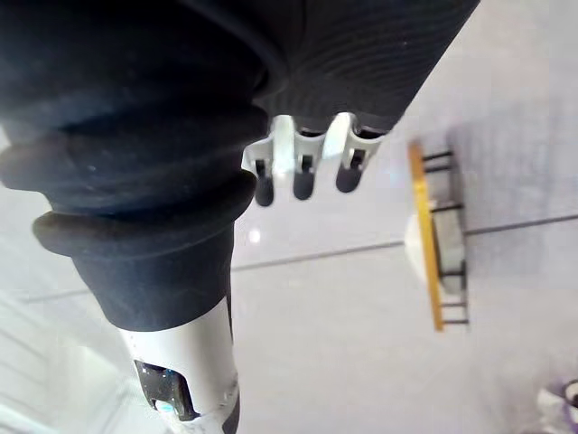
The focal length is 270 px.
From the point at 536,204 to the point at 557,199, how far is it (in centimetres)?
2.4

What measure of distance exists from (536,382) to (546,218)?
528mm

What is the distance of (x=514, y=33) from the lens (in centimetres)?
27.1

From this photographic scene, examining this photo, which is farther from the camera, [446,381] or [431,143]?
[446,381]

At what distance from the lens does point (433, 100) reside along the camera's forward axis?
33.3cm

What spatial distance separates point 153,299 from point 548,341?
801mm

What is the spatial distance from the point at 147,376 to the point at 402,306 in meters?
0.597

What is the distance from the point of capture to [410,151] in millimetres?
375

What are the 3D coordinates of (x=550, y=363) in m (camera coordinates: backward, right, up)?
(-0.596, 0.610, -0.311)

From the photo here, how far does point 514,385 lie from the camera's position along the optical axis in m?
0.678

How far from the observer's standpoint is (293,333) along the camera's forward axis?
0.724 meters

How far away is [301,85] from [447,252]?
0.358 m

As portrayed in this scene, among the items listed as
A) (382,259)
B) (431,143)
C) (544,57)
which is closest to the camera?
(544,57)

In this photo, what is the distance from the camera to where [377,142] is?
0.144 m

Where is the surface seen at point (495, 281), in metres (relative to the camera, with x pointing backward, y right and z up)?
(-0.491, 0.390, -0.100)

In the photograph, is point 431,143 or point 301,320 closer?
point 431,143

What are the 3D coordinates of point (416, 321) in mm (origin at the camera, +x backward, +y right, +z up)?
(-598, 300, -209)

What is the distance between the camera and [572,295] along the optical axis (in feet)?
1.519

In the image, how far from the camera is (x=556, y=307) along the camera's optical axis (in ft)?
1.617

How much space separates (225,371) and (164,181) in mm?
64

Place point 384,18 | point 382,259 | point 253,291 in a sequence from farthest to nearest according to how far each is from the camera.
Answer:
point 253,291, point 382,259, point 384,18

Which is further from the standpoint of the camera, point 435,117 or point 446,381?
point 446,381

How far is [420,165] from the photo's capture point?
360 mm
